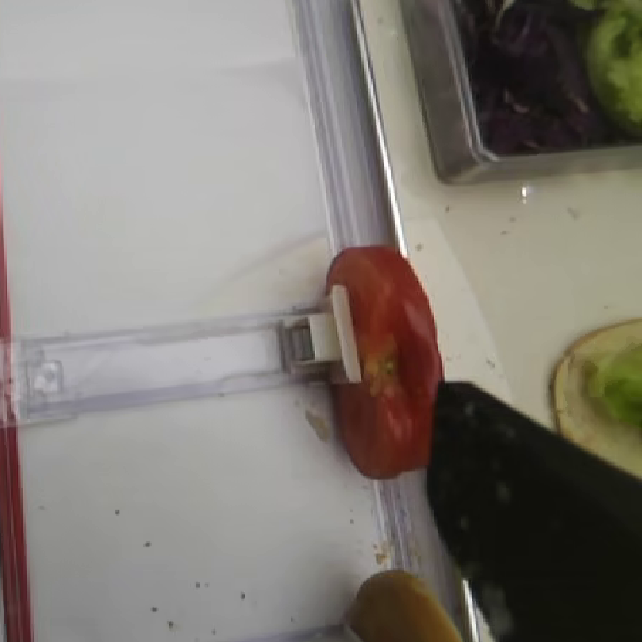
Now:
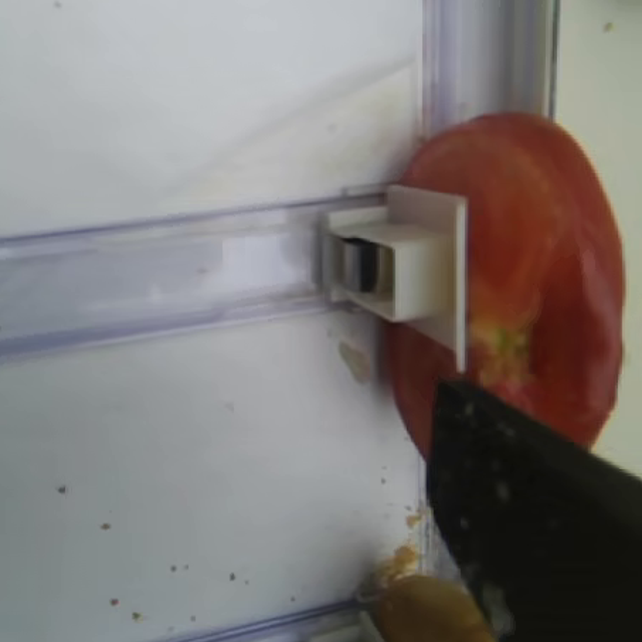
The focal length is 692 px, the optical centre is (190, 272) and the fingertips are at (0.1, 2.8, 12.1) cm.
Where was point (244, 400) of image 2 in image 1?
[242, 449]
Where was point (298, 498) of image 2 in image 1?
[287, 530]
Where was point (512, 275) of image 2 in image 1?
[371, 323]
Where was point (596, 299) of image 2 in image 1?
[418, 329]
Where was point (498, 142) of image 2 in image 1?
[356, 254]
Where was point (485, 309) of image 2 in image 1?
[368, 351]
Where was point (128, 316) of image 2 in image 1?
[162, 384]
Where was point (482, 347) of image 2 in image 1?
[369, 375]
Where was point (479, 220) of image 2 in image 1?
[354, 298]
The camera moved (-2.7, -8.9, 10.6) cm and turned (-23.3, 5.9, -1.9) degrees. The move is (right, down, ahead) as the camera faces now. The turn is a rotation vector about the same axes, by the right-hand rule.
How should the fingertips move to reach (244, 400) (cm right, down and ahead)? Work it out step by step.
Same point in image 1: (242, 449)
Lens distortion: small
With the camera's turn undone = (242, 449) rotated by (23.3, -5.9, 1.9) degrees = (168, 163)
Shift in y = 163 − 400 = -237 px
Pixels from centre = 163 − 272 = -109 px
Depth = (focal length × move down − pixels from centre × move ahead) / shift = (692 × (-8.9) − (-109) × 10.6) / (-237) = (-6158.8 − (-1155.4)) / (-237) = -5003.4 / (-237) = 21.1 cm
Right of the camera = (x − centre x) × depth / focal length = (244 − 190) × 21.1 / 692 = 1.6 cm
Down from the camera = (y − centre y) × depth / focal length = (400 − 272) × 21.1 / 692 = 3.9 cm
Offset = (right, down, depth) − fingertips = (1.6, 3.9, 21.1) − (0.1, 2.8, 12.1) = (1.5, 1.1, 9.0) cm
Is that point where the fingertips would close? no
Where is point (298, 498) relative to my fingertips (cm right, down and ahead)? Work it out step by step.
Same point in image 1: (287, 530)
Lens distortion: small
With the camera's turn undone = (287, 530) rotated by (23.3, -5.9, 1.9) degrees = (207, 238)
Shift in y = 238 − 498 = -260 px
Pixels from centre = 238 − 272 = -34 px
Depth = (focal length × move down − pixels from centre × move ahead) / shift = (692 × (-8.9) − (-34) × 10.6) / (-260) = (-6158.8 − (-360.4)) / (-260) = -5798.4 / (-260) = 22.3 cm
Right of the camera = (x − centre x) × depth / focal length = (298 − 190) × 22.3 / 692 = 3.5 cm
Down from the camera = (y − centre y) × depth / focal length = (498 − 272) × 22.3 / 692 = 7.3 cm
Offset = (right, down, depth) − fingertips = (3.5, 7.3, 22.3) − (0.1, 2.8, 12.1) = (3.4, 4.5, 10.2) cm
Is that point where the fingertips would close? no
